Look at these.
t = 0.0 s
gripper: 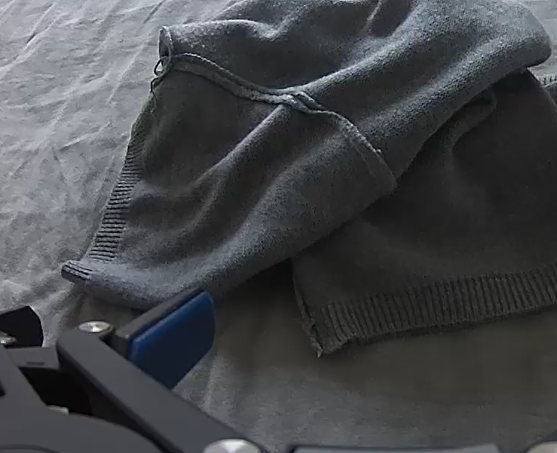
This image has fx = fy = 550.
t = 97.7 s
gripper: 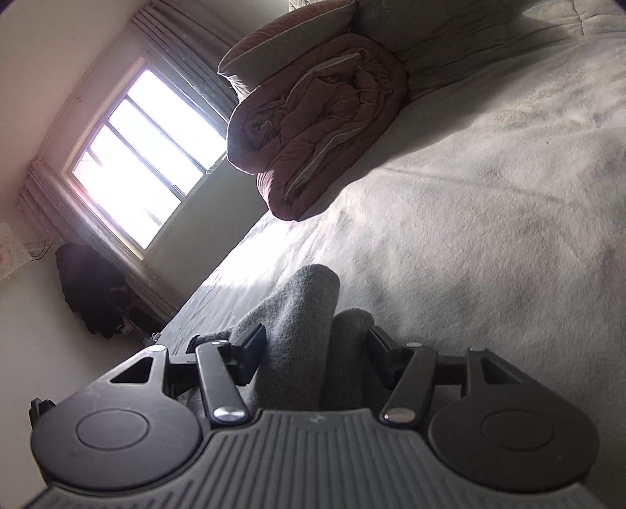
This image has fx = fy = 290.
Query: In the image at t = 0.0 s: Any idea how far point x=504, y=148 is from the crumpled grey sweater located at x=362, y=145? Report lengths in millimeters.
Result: 72 millimeters
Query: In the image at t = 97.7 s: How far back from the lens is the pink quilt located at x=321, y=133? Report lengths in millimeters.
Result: 655 millimeters
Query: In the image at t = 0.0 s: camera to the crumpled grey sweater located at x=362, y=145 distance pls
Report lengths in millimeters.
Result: 230 millimeters
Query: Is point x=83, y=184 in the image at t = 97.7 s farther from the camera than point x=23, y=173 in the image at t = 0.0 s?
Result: yes
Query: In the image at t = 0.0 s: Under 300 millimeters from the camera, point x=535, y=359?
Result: yes
